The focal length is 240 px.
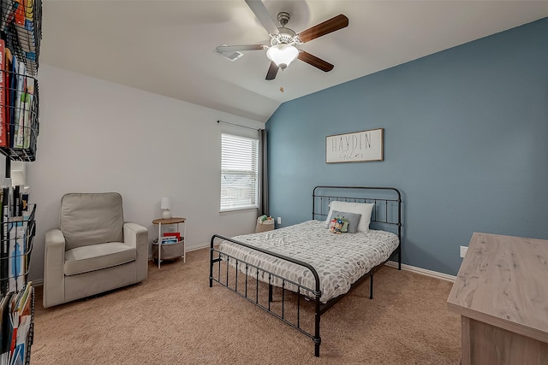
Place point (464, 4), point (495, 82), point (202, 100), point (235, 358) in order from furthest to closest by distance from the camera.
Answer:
point (202, 100)
point (495, 82)
point (464, 4)
point (235, 358)

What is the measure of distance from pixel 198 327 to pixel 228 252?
73cm

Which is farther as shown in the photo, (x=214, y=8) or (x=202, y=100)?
(x=202, y=100)

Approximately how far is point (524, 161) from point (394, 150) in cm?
128

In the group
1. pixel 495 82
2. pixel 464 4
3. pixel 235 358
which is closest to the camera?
pixel 235 358

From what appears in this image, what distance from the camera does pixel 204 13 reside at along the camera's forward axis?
2.26 meters

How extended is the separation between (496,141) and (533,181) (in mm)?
522

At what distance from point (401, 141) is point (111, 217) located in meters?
3.90

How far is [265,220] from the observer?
4711 millimetres

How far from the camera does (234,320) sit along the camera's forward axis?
2.08 meters

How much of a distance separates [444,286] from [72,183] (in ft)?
15.0

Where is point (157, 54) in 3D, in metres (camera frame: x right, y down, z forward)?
(-1.42, -1.57, 2.95)

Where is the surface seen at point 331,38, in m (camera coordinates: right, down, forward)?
(0.64, -1.58, 2.65)

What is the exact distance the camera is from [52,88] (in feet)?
9.21

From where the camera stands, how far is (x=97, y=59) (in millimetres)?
2873

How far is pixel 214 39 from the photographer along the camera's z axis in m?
2.68

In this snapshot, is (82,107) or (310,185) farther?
(310,185)

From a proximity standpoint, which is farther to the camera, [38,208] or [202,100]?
[202,100]

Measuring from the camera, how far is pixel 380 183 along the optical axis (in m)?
3.50

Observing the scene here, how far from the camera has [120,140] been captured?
3320 millimetres

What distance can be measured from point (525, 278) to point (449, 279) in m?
2.21

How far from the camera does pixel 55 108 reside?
111 inches

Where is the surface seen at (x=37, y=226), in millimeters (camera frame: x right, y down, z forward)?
(-2678, 494, 2730)
